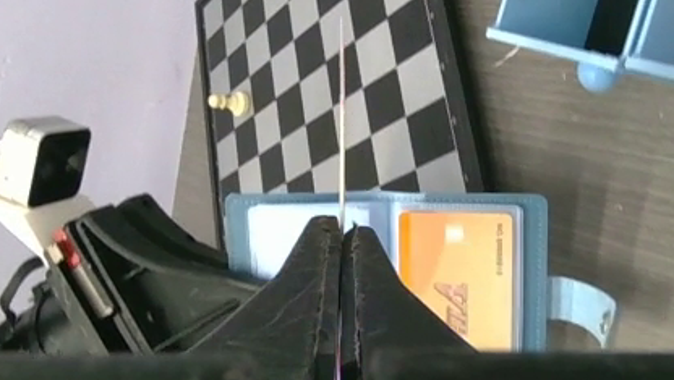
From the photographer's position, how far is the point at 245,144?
60.5 cm

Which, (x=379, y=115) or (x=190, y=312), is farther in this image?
(x=379, y=115)

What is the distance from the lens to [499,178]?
0.409 meters

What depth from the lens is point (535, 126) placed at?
0.390m

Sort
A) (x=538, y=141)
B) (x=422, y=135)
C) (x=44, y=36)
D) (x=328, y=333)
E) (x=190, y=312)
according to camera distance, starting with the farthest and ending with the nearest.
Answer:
(x=44, y=36) → (x=422, y=135) → (x=538, y=141) → (x=190, y=312) → (x=328, y=333)

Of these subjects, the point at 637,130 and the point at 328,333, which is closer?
the point at 328,333

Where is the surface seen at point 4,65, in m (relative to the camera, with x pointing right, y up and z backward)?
(-0.336, 0.126, -0.708)

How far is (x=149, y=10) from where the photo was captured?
775 millimetres

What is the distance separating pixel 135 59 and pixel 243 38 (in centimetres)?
21.6

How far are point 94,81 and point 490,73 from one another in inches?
19.60

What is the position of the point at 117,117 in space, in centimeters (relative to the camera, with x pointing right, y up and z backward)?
(-24.5, 8.2, -78.5)

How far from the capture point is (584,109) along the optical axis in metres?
0.365

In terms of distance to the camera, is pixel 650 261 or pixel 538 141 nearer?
pixel 650 261

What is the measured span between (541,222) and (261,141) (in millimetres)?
310

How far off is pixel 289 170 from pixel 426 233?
234 mm

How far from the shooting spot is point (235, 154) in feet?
2.027

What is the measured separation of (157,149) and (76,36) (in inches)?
6.14

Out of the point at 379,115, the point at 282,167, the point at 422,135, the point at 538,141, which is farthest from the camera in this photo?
the point at 282,167

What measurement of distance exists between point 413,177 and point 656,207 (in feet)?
0.493

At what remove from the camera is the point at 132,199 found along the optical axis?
1.262ft

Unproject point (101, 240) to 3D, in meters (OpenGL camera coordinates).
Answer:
(-0.116, -0.024, -0.351)

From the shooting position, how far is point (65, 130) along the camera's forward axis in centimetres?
36.4

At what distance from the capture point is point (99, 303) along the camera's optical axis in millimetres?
351
